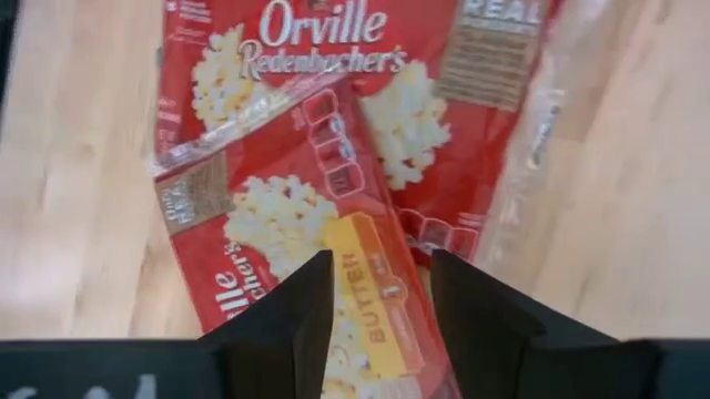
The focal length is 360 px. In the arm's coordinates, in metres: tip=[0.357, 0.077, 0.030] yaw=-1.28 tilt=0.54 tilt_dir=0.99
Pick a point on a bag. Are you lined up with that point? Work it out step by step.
Bag: at (277, 211)
Where the gripper would land: (399, 256)
Error right in the image ≈ -0.050 m
Error up in the image ≈ 0.016 m
Image right, in the arm's axes = (cos(yaw), sin(yaw)) = (cos(-1.28), sin(-1.28)) = (0.287, -0.958)
Image up, in the arm's axes = (-sin(yaw), cos(yaw)) = (0.958, 0.287)
Move = error right × image right + error up × image up = -0.050 × (0.287, -0.958) + 0.016 × (0.958, 0.287) = (0.001, 0.052) m
New position = tip + move = (0.357, 0.077) + (0.001, 0.052) = (0.358, 0.129) m
Length of the move = √(0.001² + 0.052²) = 0.052 m
Lined up (within 0.02 m)? 0.052 ≥ 0.02, so no
